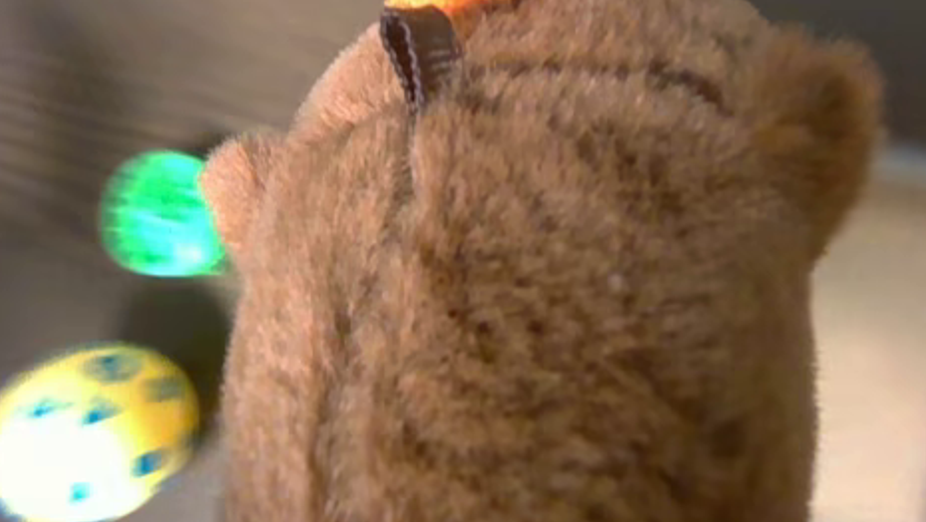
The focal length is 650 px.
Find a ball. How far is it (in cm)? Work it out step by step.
Position in the image: (86, 431)
Opposite edges: (57, 359), (111, 520)
Size in the image = √((111 − 57)² + (520 − 359)²) = 170 px
True size ≈ 6.0 cm
Distance from the camera = focal length × true size ÷ size in the image = 650 × 6.0 ÷ 170 = 22.9 cm
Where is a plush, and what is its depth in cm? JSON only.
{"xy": [532, 218], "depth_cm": 7.2}
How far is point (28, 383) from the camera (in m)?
0.226
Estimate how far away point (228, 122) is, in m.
0.295
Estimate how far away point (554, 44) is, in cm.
8.2
